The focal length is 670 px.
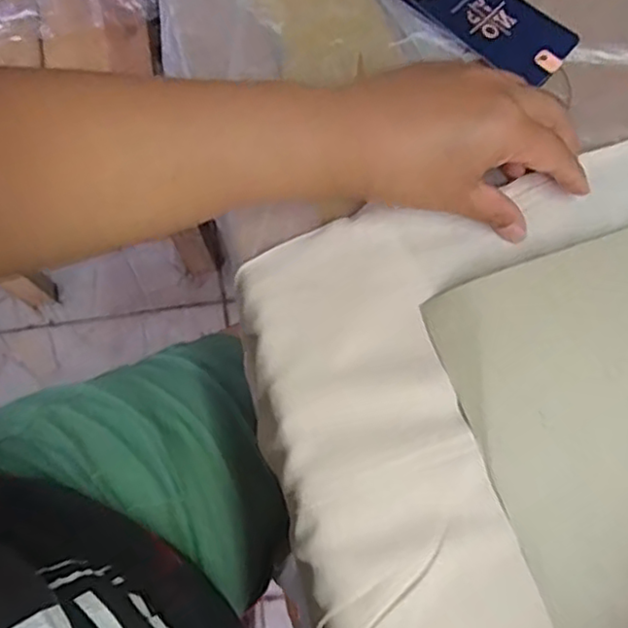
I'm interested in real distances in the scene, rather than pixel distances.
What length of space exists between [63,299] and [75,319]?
0.109ft

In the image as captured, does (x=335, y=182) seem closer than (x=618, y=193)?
Yes

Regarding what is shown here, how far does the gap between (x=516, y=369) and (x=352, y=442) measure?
0.281 feet

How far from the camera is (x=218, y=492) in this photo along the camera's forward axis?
44.7cm

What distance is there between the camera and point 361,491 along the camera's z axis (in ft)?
0.995

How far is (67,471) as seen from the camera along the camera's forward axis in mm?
410

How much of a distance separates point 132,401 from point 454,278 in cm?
24.2

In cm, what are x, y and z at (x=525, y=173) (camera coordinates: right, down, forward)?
(11.2, -7.4, 35.1)

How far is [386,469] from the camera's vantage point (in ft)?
1.002

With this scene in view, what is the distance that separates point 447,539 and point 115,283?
80.5 centimetres

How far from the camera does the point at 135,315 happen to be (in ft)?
3.324

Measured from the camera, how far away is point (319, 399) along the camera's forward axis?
317 millimetres

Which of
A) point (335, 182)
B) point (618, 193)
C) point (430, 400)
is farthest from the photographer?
point (618, 193)

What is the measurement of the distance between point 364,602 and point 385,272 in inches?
6.04

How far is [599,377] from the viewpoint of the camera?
1.016ft

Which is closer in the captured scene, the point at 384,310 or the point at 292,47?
the point at 384,310

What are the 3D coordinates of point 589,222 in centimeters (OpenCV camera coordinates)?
(14.5, -4.8, 34.8)

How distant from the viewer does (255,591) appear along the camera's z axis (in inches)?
19.06

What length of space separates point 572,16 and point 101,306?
795 mm

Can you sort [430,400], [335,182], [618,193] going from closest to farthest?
1. [335,182]
2. [430,400]
3. [618,193]

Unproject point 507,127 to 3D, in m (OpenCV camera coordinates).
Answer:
(0.084, -0.080, 0.287)

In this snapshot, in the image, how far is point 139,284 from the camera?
1.006 metres

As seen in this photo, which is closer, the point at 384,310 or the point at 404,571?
the point at 404,571
